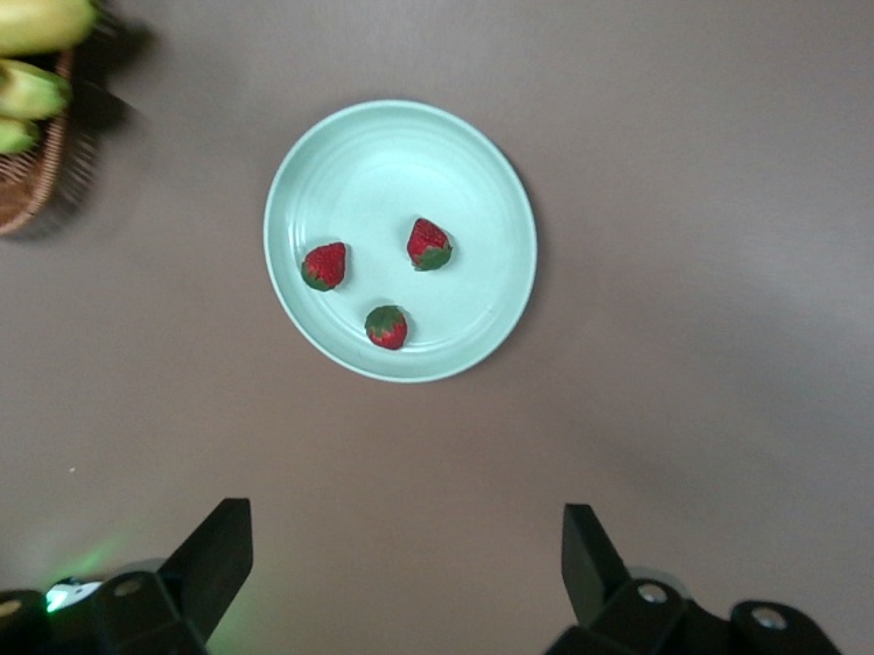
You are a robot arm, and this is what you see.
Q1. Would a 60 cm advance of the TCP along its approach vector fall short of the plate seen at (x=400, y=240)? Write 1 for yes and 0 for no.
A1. 0

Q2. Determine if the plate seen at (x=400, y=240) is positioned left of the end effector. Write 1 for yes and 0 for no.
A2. 1

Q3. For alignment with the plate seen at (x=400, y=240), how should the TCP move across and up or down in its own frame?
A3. left 2.0 cm, up 11.0 cm

